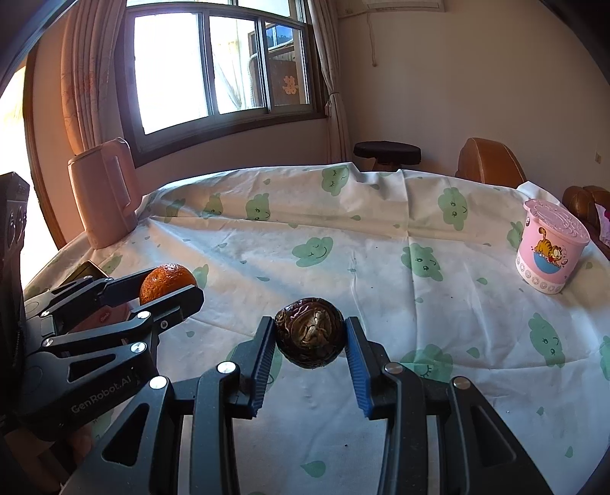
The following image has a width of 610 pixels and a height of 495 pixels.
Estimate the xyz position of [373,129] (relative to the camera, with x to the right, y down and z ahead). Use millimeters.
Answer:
(674, -1361, 2055)

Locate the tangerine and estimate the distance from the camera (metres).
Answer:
(166, 282), 0.132 metres

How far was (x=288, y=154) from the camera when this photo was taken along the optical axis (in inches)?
69.70

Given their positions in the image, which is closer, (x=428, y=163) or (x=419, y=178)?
(x=419, y=178)

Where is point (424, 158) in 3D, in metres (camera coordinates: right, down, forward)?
(1.153, -1.025, 1.930)

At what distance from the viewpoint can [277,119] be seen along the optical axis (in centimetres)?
155.1

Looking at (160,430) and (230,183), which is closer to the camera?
(160,430)

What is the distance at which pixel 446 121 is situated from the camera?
159.8cm

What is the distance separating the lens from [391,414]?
0.205ft

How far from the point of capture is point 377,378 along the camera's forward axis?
0.236 feet

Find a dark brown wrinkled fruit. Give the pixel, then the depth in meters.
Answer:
(310, 337), 0.103 meters

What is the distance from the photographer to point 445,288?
0.20m

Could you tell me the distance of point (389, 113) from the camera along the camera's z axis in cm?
186.6

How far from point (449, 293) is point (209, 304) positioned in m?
0.23

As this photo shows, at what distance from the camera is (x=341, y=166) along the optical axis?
0.34m

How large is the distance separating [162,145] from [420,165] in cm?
219.1

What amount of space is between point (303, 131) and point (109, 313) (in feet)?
6.71

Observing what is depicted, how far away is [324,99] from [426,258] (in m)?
2.27

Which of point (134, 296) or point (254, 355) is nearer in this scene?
point (254, 355)
